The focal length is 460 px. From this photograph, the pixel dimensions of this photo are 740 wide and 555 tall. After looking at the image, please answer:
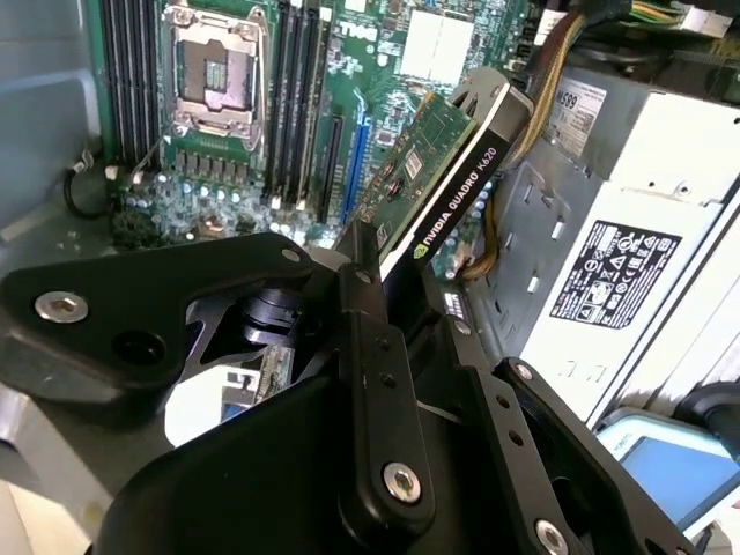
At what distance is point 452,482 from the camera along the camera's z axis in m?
0.075

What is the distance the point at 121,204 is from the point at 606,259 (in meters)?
0.381

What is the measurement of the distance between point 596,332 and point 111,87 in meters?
0.387

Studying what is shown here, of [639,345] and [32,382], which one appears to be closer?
[32,382]

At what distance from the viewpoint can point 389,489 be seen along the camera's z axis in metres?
0.061

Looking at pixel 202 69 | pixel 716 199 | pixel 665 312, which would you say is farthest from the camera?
pixel 202 69

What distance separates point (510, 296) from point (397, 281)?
0.677 ft

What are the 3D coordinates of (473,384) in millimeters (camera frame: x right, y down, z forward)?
(21, 22, 93)

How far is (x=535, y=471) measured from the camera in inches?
2.96

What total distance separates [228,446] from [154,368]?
0.051 feet

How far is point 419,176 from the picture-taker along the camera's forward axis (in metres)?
0.141

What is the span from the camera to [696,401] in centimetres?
49.9

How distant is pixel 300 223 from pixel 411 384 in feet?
1.090

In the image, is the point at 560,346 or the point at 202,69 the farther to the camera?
the point at 202,69

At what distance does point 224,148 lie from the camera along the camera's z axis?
0.372 metres

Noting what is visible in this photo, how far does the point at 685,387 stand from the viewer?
0.500 metres

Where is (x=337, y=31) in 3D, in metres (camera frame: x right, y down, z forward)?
(-0.023, -0.176, 0.327)

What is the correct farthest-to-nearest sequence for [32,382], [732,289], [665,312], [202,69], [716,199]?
[732,289] → [202,69] → [665,312] → [716,199] → [32,382]

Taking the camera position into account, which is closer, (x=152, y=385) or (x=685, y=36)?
(x=152, y=385)

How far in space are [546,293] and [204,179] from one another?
0.285 metres

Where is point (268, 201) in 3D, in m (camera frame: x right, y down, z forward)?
(-0.086, -0.064, 0.393)

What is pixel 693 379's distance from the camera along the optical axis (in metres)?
0.495

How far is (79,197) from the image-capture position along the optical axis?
0.355 metres
